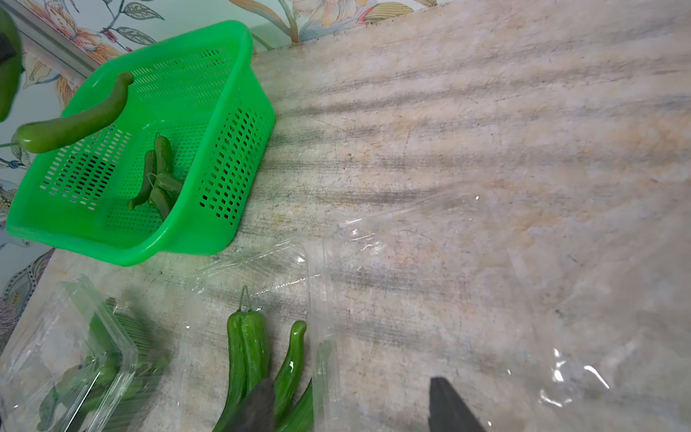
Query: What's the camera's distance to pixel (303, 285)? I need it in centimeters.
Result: 29.7
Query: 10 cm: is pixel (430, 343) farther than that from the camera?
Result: Yes
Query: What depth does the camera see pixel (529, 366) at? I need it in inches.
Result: 7.8
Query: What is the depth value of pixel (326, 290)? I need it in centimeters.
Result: 28.6
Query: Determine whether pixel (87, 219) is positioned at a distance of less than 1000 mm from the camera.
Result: Yes
